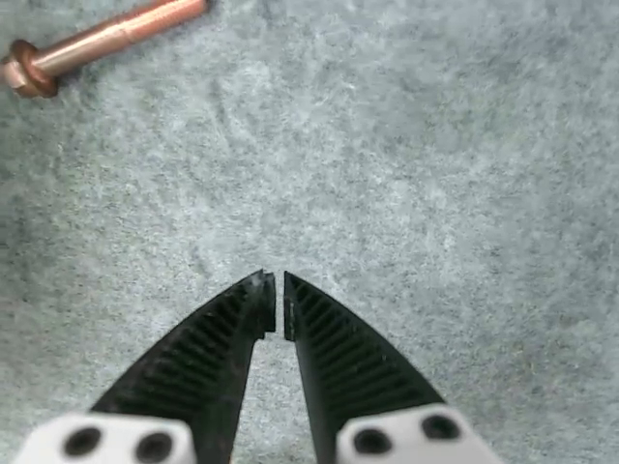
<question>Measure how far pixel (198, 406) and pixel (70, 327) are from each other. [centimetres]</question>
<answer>16.1 centimetres</answer>
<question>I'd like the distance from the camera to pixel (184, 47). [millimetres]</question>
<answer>157 millimetres</answer>
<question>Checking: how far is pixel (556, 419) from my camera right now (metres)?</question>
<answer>0.229 metres</answer>
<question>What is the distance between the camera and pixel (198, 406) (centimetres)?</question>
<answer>8.5 centimetres</answer>
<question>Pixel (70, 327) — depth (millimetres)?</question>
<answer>215 millimetres</answer>
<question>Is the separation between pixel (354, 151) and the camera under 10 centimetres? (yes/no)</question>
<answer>no</answer>
